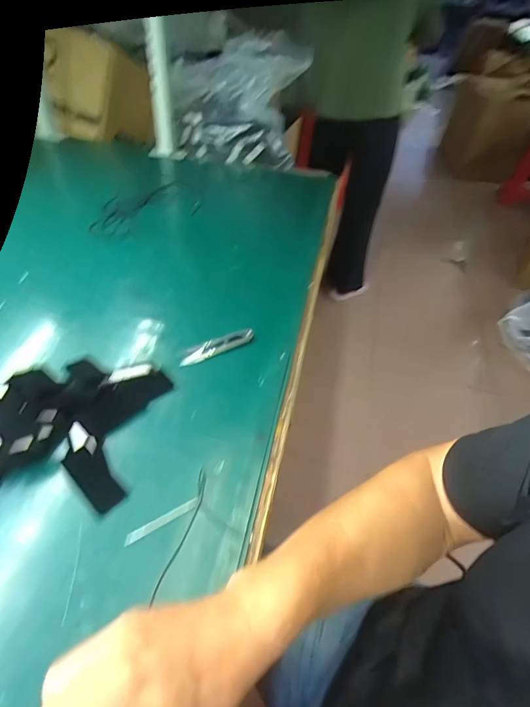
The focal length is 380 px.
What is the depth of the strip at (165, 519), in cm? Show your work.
Opposite edges: (124, 542), (198, 501)
Physical size ≈ 7.8 cm
Size in the image = √((198 - 124)² + (542 - 501)²) = 85 px
Distance from the camera = focal length × physical size / size in the image = 380 × 7.8 / 85 = 34.9 cm
